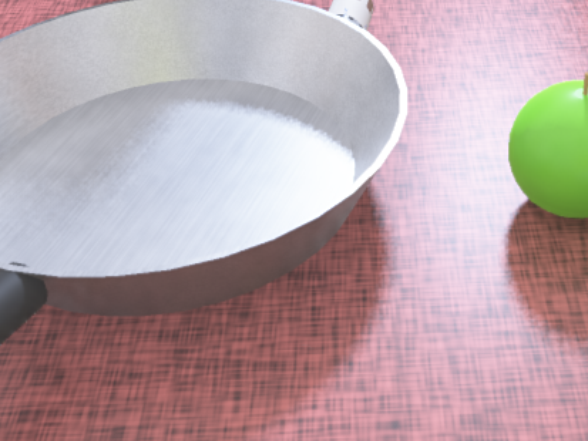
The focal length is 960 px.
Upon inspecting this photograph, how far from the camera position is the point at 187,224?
1.492ft

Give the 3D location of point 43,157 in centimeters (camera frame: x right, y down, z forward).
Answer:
(-12.9, -3.3, 50.9)

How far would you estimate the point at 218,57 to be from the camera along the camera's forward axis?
0.554m

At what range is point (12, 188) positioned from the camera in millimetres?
490

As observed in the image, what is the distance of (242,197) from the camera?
467 mm

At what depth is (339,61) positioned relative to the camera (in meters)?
0.512

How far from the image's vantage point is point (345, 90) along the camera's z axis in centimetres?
50.7

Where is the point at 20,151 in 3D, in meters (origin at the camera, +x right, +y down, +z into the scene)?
(-0.142, -0.036, 0.515)

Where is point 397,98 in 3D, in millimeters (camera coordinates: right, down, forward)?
(49, -58, 451)

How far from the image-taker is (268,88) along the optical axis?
543 millimetres

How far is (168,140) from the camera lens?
51.1cm

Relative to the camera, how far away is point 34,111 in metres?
0.532

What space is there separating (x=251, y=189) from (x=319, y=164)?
38 millimetres
